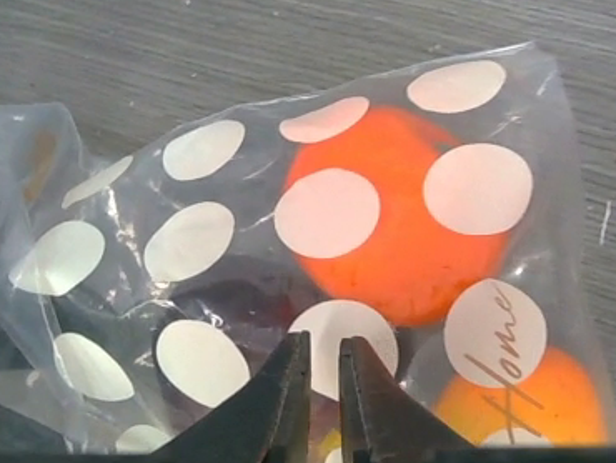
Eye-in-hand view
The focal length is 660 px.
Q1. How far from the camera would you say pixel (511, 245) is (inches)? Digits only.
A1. 6.8

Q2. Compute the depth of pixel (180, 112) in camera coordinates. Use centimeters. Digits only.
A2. 30.0

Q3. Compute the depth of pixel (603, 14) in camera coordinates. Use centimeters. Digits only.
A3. 25.2

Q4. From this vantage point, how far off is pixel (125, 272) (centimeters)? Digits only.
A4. 19.4

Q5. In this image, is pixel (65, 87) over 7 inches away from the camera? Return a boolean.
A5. true

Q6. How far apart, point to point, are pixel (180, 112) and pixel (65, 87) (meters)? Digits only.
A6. 0.064

